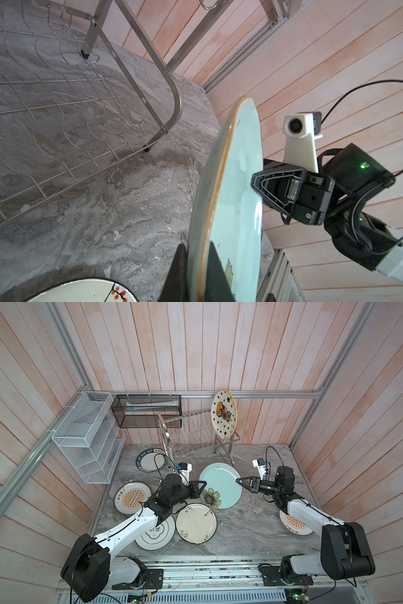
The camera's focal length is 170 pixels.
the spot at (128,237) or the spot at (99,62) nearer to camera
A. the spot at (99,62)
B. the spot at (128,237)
B. the spot at (128,237)
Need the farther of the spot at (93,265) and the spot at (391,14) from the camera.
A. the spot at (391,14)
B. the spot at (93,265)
A. the spot at (391,14)
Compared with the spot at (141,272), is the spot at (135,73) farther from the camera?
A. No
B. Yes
B. Yes
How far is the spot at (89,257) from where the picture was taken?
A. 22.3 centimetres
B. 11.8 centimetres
A. 22.3 centimetres
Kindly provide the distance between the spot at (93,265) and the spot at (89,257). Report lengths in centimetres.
1.2 centimetres.
